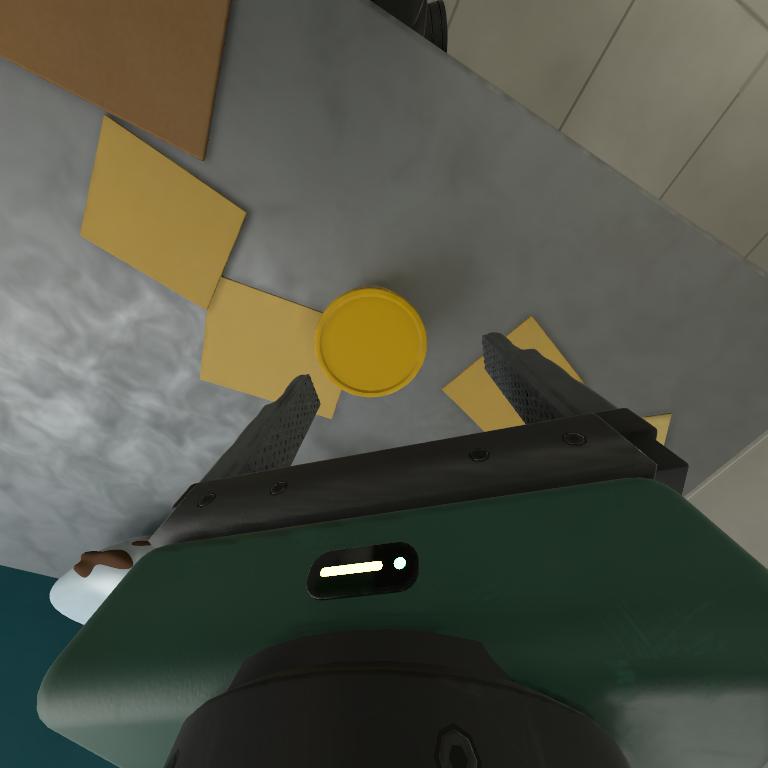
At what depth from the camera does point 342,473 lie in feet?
0.237

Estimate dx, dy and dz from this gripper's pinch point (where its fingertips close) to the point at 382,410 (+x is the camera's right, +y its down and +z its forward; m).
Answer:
(-0.010, 0.045, 0.215)

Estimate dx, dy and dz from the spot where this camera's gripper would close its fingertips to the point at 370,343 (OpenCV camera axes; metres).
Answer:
(-0.020, -0.030, 0.079)

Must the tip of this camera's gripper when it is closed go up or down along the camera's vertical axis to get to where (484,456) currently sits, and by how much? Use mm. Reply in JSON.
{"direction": "down", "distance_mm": 24}

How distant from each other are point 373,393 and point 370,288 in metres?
0.099

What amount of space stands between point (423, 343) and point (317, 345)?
97mm

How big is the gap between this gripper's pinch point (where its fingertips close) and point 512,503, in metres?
0.137

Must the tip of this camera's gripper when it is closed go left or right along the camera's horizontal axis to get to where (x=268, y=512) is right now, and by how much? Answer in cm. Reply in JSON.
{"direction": "left", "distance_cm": 3.4}

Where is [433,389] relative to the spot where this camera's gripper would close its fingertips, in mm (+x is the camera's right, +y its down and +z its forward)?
(59, 15, 201)

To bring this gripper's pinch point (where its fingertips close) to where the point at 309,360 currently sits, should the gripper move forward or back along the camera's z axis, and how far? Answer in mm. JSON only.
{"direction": "forward", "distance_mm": 179}

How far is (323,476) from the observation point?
0.240 feet

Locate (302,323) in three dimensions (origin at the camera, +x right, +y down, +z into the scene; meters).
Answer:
(-0.098, -0.073, 0.344)

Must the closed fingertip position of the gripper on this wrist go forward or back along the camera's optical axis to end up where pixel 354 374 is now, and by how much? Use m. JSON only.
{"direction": "forward", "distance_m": 0.091}

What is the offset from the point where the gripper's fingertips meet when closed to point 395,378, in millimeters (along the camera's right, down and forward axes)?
(4, 2, 95)

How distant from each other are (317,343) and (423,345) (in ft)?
0.319

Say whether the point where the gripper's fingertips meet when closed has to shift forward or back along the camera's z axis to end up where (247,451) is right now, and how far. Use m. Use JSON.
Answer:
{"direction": "back", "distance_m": 0.069}

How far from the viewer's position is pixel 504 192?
291 mm

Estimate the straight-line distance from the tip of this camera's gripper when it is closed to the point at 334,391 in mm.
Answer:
213

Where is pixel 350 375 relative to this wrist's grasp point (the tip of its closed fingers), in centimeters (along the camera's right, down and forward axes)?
(-4.0, 0.0, 9.1)

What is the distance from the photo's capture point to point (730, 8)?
2.393 feet
